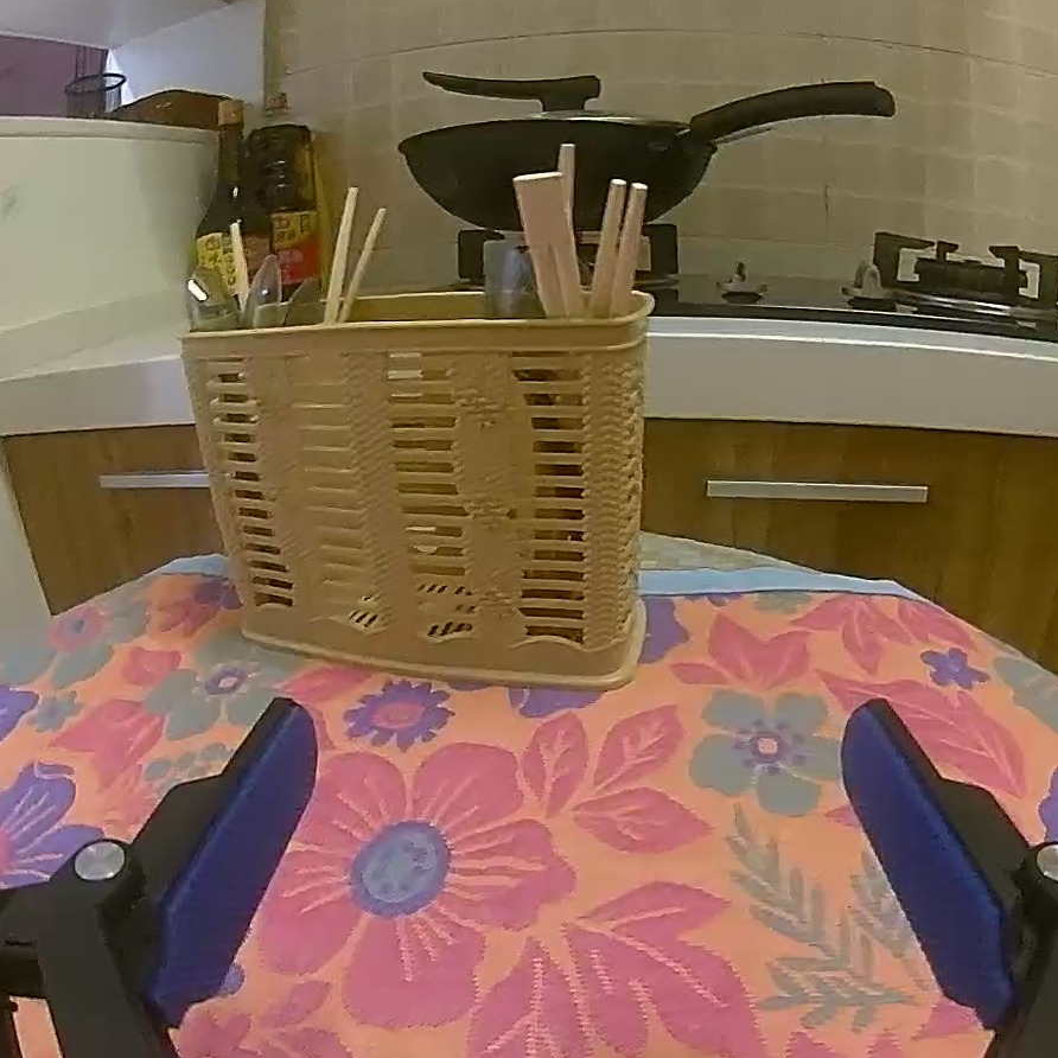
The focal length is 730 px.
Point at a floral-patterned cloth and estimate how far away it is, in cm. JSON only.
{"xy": [578, 1000], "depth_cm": 16.0}
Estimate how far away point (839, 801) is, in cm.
22.2
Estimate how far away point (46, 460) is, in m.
0.512
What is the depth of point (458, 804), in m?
0.227
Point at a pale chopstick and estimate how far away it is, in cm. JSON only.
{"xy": [618, 192], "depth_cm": 19.8}
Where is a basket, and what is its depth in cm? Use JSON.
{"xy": [426, 476], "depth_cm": 25.8}
